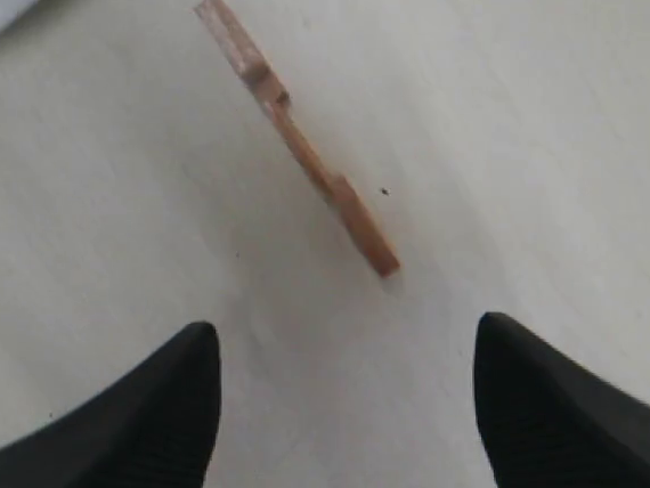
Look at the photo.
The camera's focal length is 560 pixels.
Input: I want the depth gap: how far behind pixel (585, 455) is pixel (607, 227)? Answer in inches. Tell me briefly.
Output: Looks like 3.4 in.
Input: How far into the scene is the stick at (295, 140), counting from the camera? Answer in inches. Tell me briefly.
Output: 6.1 in.
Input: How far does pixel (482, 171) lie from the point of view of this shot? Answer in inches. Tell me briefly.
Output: 6.2 in or so.
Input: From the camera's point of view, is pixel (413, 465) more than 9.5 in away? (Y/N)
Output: N
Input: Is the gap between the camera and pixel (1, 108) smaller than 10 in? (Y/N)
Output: Y
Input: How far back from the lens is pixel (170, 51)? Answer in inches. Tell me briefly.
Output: It's 5.9 in away.
